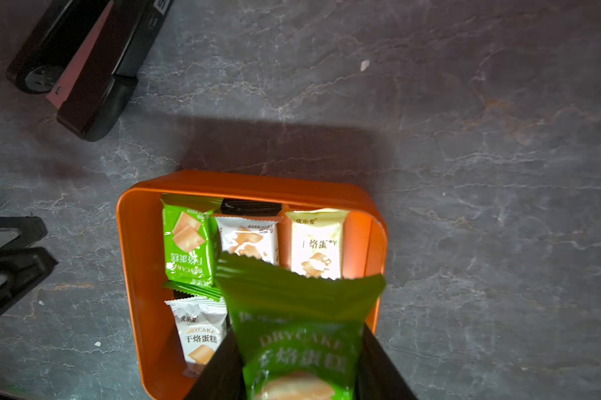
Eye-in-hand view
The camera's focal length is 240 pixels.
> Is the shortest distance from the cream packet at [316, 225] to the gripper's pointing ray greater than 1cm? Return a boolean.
True
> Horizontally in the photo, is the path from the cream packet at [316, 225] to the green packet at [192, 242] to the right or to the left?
Left
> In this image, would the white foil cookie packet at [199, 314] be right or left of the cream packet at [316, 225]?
Left
